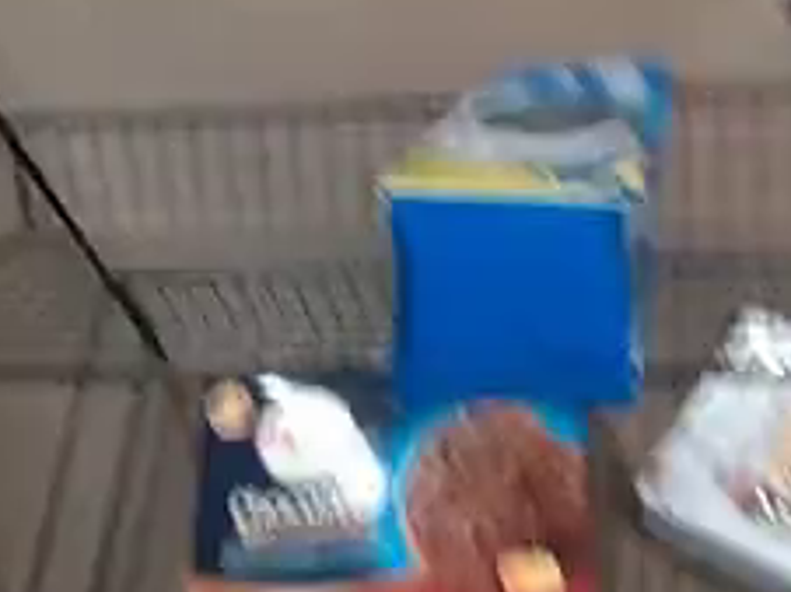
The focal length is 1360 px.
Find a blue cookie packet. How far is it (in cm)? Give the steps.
Location: (523, 194)
Edge pixels: (393, 232), (645, 232)
Size in pixels = 645 - 393 = 252 px
True size ≈ 5.7 cm
Depth = focal length · true size / size in pixels = 1360 · 5.7 / 252 = 30.8 cm
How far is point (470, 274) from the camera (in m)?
0.312
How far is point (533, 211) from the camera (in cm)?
30.5
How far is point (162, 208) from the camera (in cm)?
69.6
